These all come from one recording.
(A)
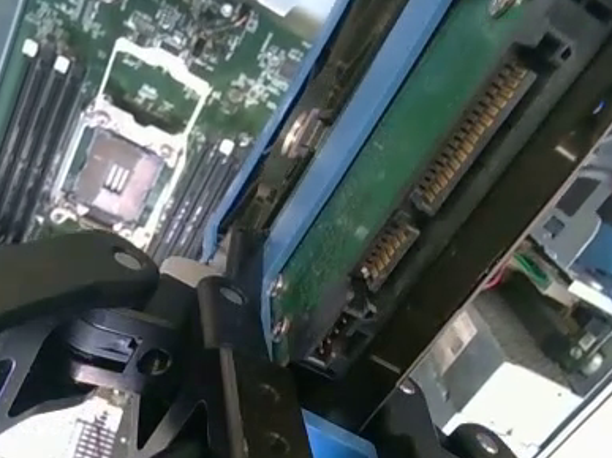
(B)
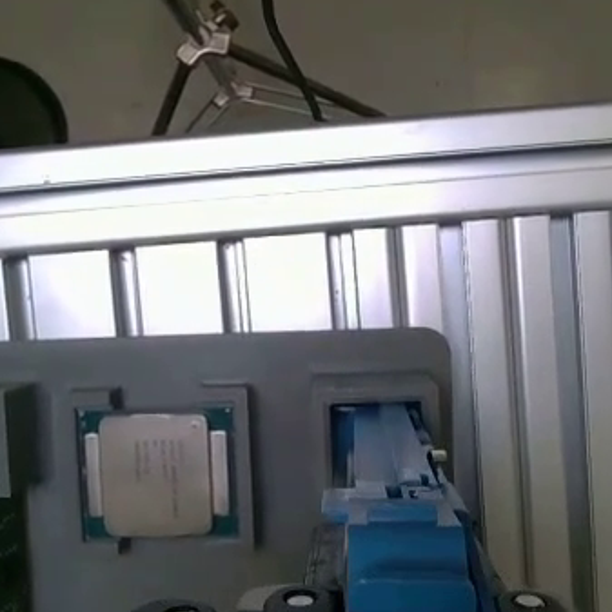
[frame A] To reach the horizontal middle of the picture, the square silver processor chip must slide right.
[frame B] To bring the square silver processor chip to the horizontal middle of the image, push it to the right.
